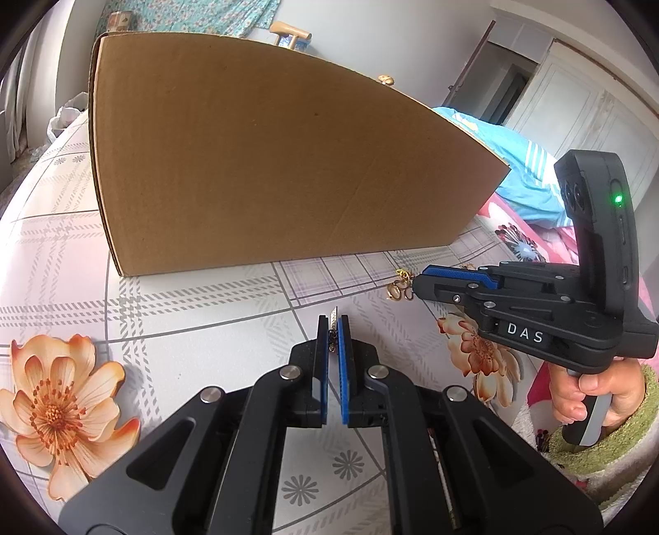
Which object lies further away from the lens, pixel x=178, y=238 or pixel x=250, y=61? Reply in plain English. Seen from the camera, of pixel x=178, y=238 and pixel x=250, y=61 the further one is pixel x=178, y=238.
Which object lies further away from the lens, pixel x=299, y=298 or pixel x=403, y=253? Reply in plain English. Seen from the camera, of pixel x=299, y=298 and pixel x=403, y=253 the further one is pixel x=403, y=253.
Which object lies further away from the lens, pixel x=239, y=257 or pixel x=231, y=163? Reply in plain English. Seen from the camera, of pixel x=239, y=257 and pixel x=231, y=163 the further one is pixel x=239, y=257.
how far away is pixel x=330, y=420 from the camera in this shot
Reply in plain English. The camera's distance to pixel x=330, y=420 comes out to 99 millimetres.
